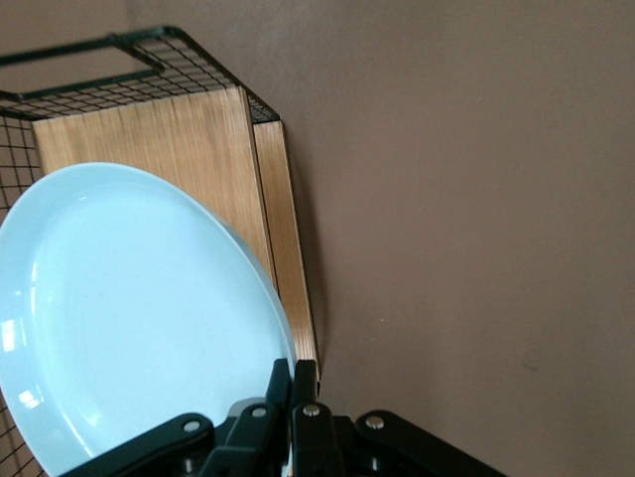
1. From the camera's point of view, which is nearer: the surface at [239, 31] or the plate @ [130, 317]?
The plate @ [130, 317].
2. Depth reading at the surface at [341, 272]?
Approx. 42.3 centimetres.
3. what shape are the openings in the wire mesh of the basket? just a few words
small squares or rectangles
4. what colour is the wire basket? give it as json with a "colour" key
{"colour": "black"}
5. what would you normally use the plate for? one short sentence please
it's normally used for serving or eating food.
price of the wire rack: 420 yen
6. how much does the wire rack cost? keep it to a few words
420 yen
